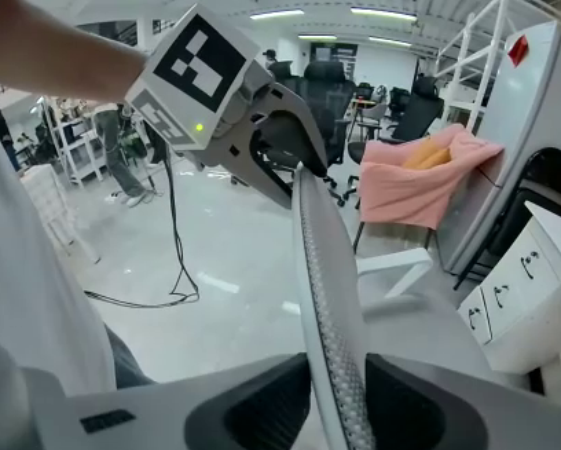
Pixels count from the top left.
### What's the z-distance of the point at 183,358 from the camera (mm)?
887

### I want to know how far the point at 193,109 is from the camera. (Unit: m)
0.141

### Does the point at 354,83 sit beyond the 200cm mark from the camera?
Nope.

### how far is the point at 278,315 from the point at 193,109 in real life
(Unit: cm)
102.8

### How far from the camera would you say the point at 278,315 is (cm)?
101.6

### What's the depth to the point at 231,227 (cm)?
164.7

